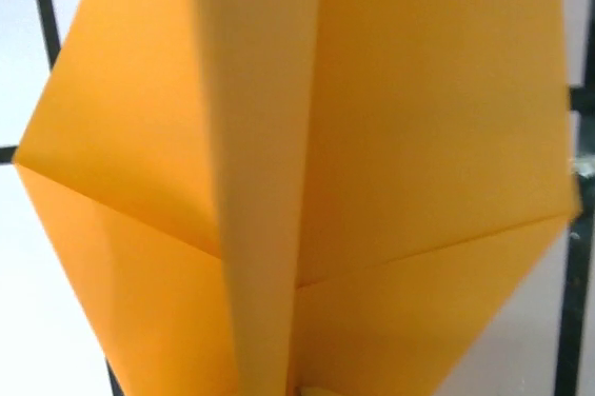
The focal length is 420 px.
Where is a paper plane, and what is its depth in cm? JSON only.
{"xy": [398, 189], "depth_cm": 7.7}
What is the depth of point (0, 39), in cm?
9.2
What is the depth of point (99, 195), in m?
0.089
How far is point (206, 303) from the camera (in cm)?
8.8
